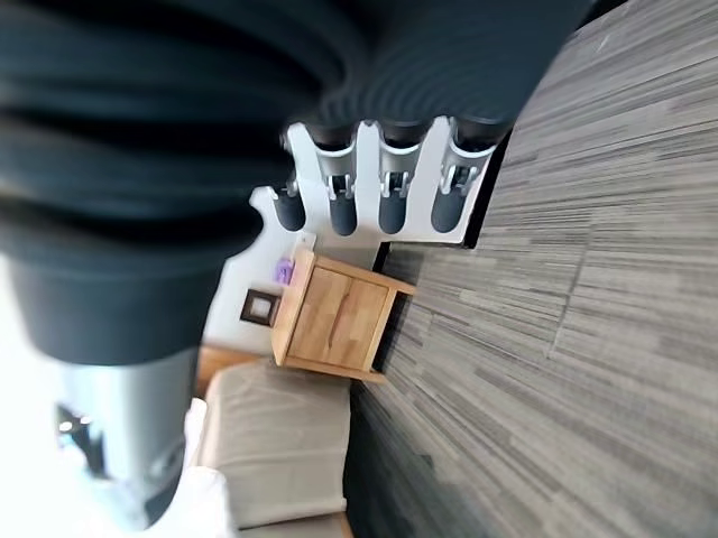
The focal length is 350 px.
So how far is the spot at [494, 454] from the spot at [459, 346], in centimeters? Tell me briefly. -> Between the spot at [494, 454] and the spot at [459, 346], the distance is 27.4 cm.
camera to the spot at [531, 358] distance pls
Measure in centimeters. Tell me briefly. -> Along the camera's viewing axis, the spot at [531, 358] is 76.8 cm out.
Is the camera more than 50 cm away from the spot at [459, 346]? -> yes
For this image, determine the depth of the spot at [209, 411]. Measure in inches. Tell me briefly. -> Along the camera's viewing axis, the spot at [209, 411] is 39.6 in out.
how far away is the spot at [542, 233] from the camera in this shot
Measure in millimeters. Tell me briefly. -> The spot at [542, 233] appears at a camera distance of 818 mm.
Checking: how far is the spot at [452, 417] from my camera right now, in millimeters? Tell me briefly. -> The depth of the spot at [452, 417] is 922 mm.
